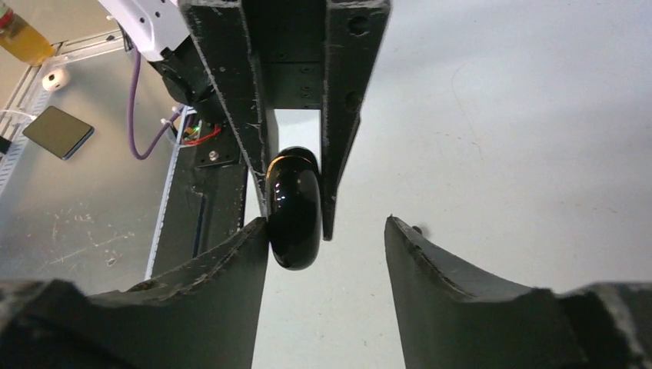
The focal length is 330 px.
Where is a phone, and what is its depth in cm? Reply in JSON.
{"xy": [58, 131], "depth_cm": 60.5}
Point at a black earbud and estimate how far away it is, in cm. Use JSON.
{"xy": [293, 172], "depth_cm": 13.8}
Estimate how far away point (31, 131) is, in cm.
62.3
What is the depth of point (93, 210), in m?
0.504
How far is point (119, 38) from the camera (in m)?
0.726
